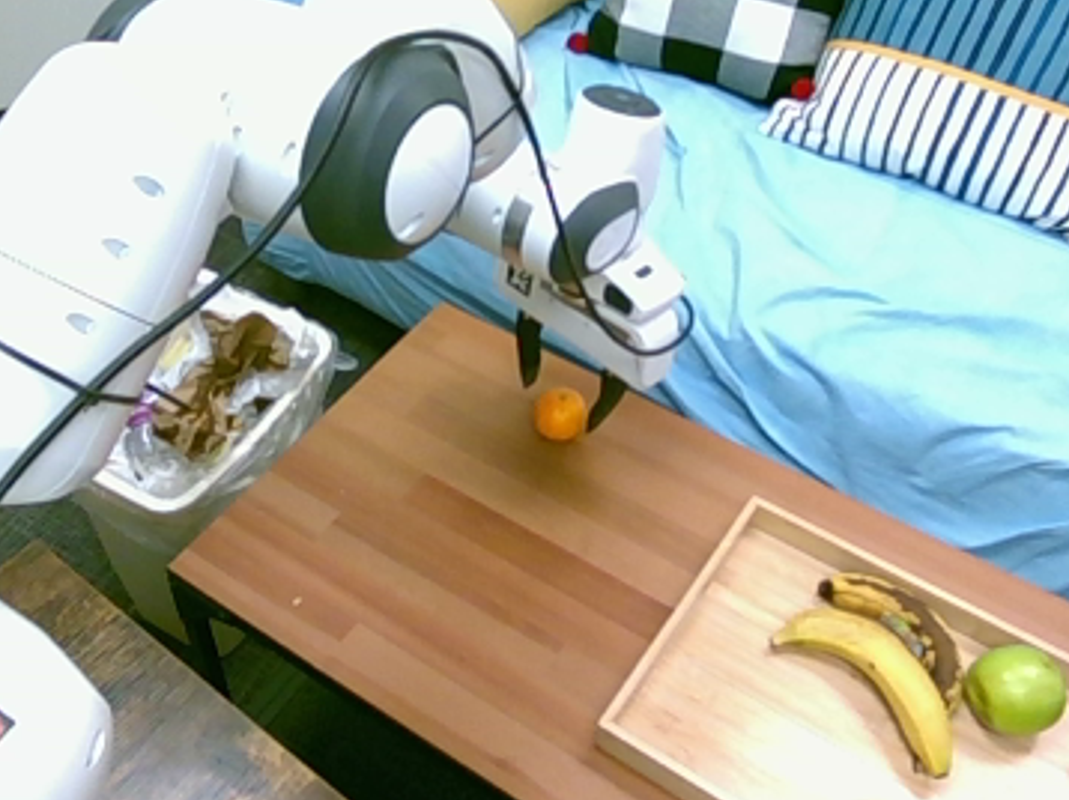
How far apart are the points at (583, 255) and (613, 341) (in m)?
0.17
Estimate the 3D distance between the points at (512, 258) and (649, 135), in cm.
14.9
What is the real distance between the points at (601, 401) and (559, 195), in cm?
28.3
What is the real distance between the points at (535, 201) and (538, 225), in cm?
1.9
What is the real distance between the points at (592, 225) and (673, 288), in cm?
15.6
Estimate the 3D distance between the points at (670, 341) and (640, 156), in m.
0.18
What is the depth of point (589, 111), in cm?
96.9
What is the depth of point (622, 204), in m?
0.96
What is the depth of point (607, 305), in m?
1.06
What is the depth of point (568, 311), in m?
1.13
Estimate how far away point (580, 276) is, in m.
0.96
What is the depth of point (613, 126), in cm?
96.0
